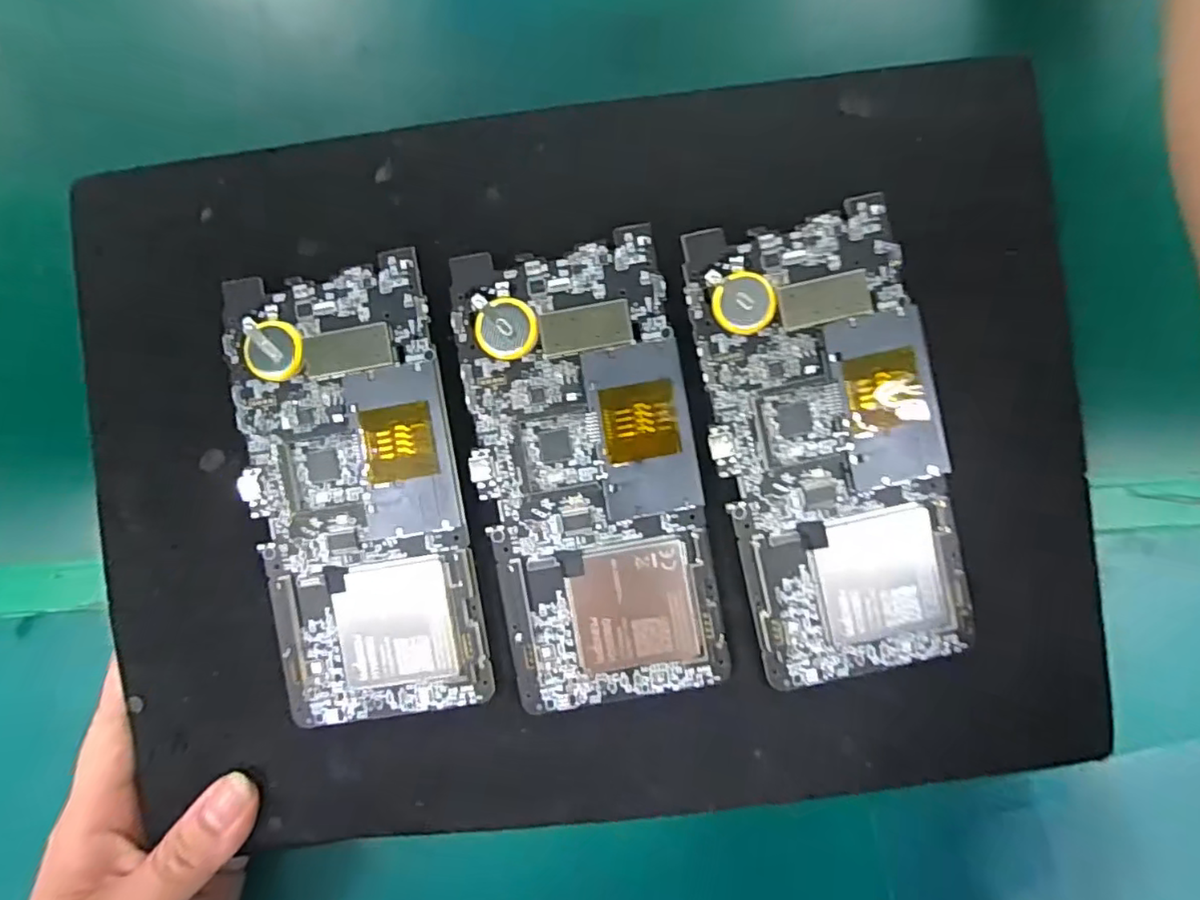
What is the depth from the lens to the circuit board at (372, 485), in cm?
20.2
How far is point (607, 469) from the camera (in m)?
0.195
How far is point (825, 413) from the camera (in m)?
0.194
